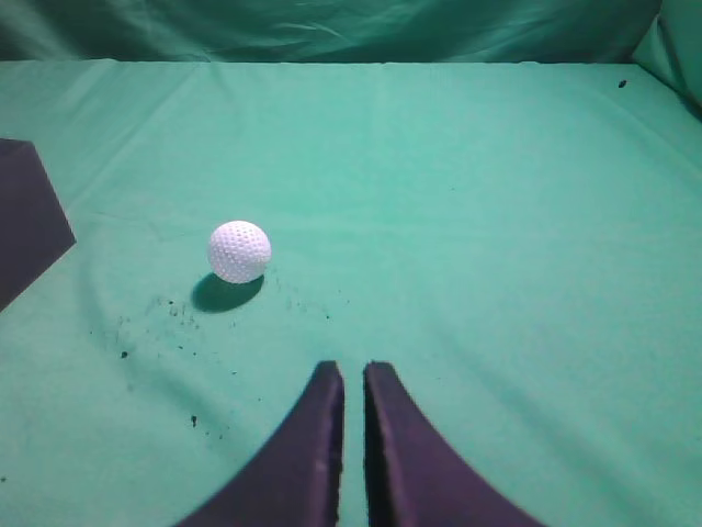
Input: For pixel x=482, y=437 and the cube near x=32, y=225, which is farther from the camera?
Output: cube near x=32, y=225
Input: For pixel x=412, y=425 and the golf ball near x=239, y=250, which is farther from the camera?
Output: golf ball near x=239, y=250
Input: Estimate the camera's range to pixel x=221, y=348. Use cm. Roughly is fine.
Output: 30
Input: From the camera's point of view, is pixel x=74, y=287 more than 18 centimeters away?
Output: Yes
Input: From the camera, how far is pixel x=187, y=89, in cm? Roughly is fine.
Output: 62
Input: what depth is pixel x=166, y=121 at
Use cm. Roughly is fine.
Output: 56
